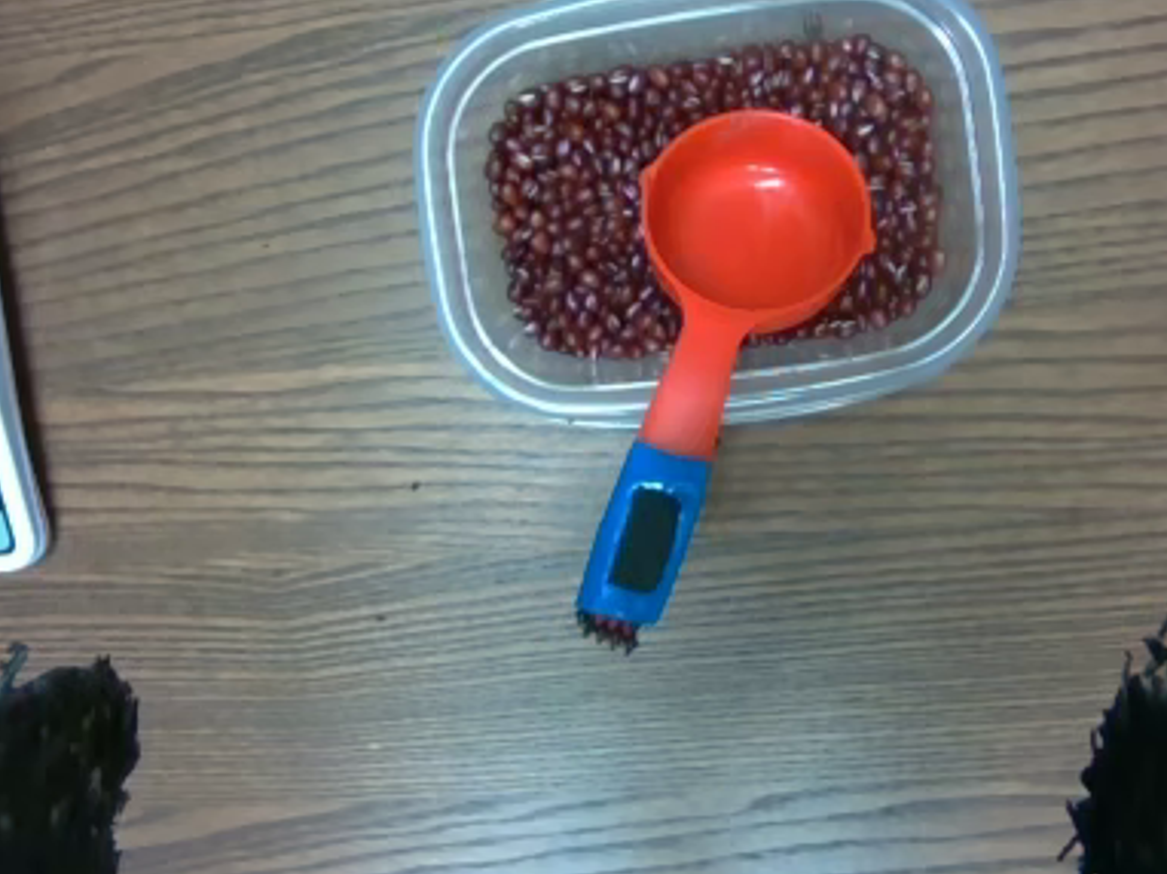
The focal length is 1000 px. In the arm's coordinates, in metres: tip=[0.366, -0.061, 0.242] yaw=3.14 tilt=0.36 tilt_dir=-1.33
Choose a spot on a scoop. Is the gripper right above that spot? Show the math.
Scoop: at (759, 197)
Going straight down, the gripper lands at: (685, 442)
Gap right in the picture: about 0.020 m
Gap up in the picture: about 0.066 m
Picture right, in the arm's axes = (cos(yaw), sin(yaw)) = (cos(3.14), sin(3.14)) = (-1.000, 0.002)
Picture up, in the arm's axes = (-sin(yaw), cos(yaw)) = (-0.002, -1.000)
Move = gap right * picture right + gap up * picture up = 0.020 * (-1.000, 0.002) + 0.066 * (-0.002, -1.000) = (-0.020, -0.066) m
Target = tip + move = (0.366, -0.061) + (-0.020, -0.066) = (0.346, -0.127) m
Length of the move = sqrt((-0.020)^2 + (-0.066)^2) = 0.069 m
Lined up (within 0.02 m)? 0.069 >= 0.02, so no
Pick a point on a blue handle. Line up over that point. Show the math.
Blue handle: at (643, 542)
Going straight down, the gripper lands at: (685, 442)
Gap right in the picture: about -0.010 m
Gap up in the picture: about -0.025 m
Picture right, in the arm's axes = (cos(yaw), sin(yaw)) = (cos(3.14), sin(3.14)) = (-1.000, 0.002)
Picture up, in the arm's axes = (-sin(yaw), cos(yaw)) = (-0.002, -1.000)
Move = gap right * picture right + gap up * picture up = -0.010 * (-1.000, 0.002) + (-0.025) * (-0.002, -1.000) = (0.010, 0.025) m
Target = tip + move = (0.366, -0.061) + (0.010, 0.025) = (0.376, -0.036) m
Length of the move = sqrt(0.010^2 + 0.025^2) = 0.027 m
Already lined up (within 0.02 m)? 0.027 >= 0.02, so no
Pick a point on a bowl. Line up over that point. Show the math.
Bowl: at (688, 10)
Going straight down, the gripper lands at: (685, 442)
Gap right in the picture: about 0.000 m
Gap up in the picture: about 0.115 m
Picture right, in the arm's axes = (cos(yaw), sin(yaw)) = (cos(3.14), sin(3.14)) = (-1.000, 0.002)
Picture up, in the arm's axes = (-sin(yaw), cos(yaw)) = (-0.002, -1.000)
Move = gap right * picture right + gap up * picture up = 0.000 * (-1.000, 0.002) + 0.115 * (-0.002, -1.000) = (0.000, -0.115) m
Target = tip + move = (0.366, -0.061) + (0.000, -0.115) = (0.366, -0.176) m
Length of the move = sqrt(0.000^2 + (-0.115)^2) = 0.115 m
Already lined up (within 0.02 m)? 0.115 >= 0.02, so no
